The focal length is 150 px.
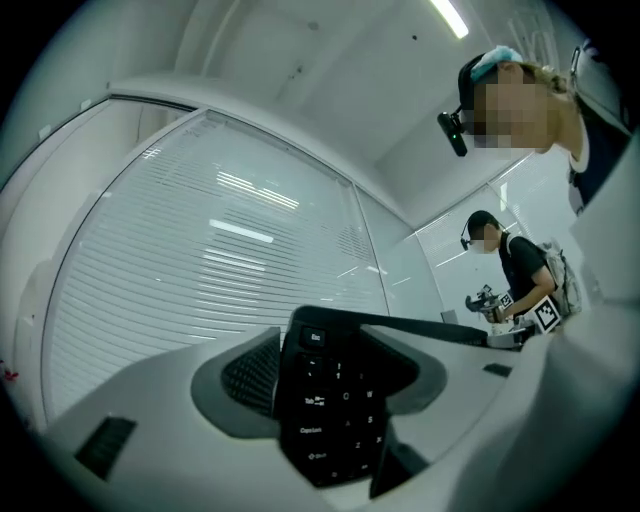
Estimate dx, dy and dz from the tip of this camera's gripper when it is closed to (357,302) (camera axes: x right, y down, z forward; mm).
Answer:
(148, 162, 542)

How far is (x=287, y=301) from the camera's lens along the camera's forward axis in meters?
0.47

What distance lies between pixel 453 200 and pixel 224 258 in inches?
95.81

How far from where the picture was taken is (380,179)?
2.09 meters

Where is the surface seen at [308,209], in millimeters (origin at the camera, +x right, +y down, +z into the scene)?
(-74, -236, 763)

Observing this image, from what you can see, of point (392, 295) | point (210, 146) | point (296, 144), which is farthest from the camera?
point (296, 144)

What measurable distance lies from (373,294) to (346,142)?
2373mm

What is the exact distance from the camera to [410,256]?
134.5 centimetres

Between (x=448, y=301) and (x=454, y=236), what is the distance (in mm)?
806

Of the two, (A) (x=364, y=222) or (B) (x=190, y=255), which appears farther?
(A) (x=364, y=222)

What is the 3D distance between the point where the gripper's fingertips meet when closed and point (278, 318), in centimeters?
37.0

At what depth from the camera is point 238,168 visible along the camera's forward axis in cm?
59.7

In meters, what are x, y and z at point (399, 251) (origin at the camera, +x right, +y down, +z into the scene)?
(0.662, -0.028, 1.219)

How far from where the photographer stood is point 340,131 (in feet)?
6.28

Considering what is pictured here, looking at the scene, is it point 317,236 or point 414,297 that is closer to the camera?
point 317,236

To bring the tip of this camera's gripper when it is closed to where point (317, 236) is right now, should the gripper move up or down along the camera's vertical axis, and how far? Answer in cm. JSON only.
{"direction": "up", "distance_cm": 13.9}

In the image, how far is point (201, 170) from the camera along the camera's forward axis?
0.47 metres

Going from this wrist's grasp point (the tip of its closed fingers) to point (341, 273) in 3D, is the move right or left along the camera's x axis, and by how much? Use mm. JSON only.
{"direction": "right", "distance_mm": 78}

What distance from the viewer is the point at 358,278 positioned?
734 mm

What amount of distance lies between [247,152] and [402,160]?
260.7 cm

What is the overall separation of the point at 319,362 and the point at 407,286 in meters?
1.14

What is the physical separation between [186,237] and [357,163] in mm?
1955

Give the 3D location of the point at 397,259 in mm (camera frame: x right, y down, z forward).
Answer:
(588, 38, 1115)

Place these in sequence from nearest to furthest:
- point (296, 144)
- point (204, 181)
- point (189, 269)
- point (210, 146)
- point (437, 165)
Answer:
point (189, 269)
point (204, 181)
point (210, 146)
point (296, 144)
point (437, 165)

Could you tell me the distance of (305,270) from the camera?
1.867 ft

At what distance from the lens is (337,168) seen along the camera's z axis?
119.5cm
